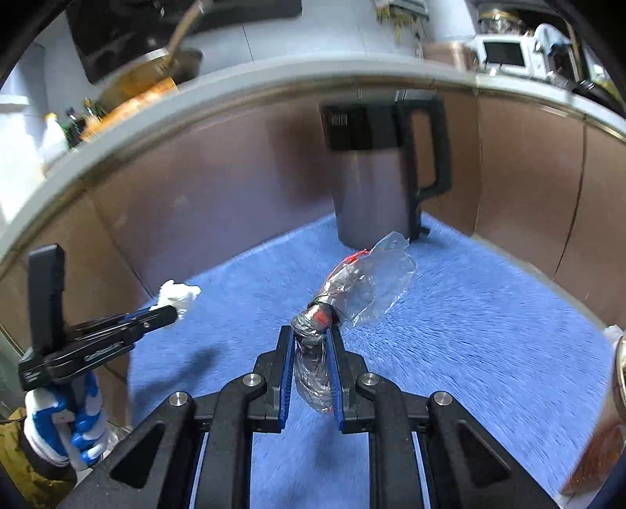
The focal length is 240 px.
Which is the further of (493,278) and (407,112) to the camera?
(493,278)

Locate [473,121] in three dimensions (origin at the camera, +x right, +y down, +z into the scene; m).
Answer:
(0.602, -0.553, 0.595)

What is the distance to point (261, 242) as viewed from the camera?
48.6cm

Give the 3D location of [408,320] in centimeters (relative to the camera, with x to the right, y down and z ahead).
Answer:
(11.7, 5.7, 26.3)

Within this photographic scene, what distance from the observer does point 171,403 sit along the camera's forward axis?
0.060 metres

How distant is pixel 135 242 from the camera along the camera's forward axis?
360 millimetres

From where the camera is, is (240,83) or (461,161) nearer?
(240,83)

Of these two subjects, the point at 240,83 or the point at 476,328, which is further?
the point at 240,83

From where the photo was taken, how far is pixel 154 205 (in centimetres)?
34.8

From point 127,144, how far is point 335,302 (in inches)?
16.36

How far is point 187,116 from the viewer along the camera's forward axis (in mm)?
298

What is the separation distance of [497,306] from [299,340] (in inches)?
10.69

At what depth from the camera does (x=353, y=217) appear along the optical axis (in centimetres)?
36.9

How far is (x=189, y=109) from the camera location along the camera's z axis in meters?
0.294

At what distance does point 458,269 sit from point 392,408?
1.017 feet

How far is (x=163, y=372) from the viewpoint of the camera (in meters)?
0.272

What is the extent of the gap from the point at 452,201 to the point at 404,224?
0.557 meters

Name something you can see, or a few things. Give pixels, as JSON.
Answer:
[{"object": "clear wrapper", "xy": [352, 292]}]
